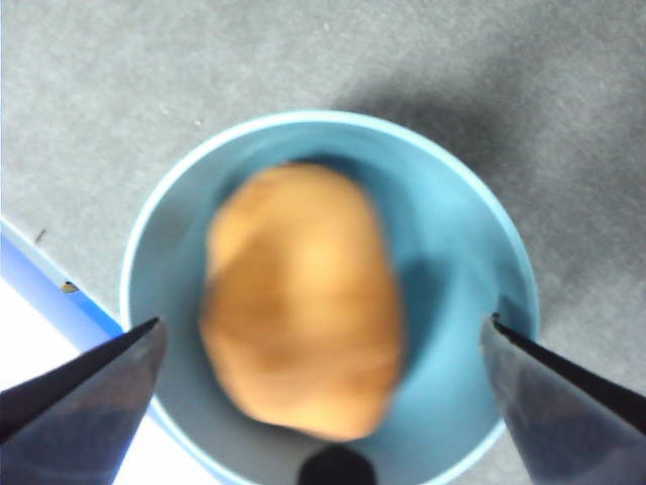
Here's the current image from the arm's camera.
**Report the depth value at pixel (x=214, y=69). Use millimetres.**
179 millimetres.

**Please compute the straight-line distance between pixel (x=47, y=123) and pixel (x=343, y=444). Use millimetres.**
179 millimetres.

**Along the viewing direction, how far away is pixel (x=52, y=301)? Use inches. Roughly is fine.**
9 inches.

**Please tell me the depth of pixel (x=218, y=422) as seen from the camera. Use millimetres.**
158 millimetres.

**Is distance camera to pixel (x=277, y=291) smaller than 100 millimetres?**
No.

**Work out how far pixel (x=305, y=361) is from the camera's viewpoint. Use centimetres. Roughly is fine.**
13 centimetres.

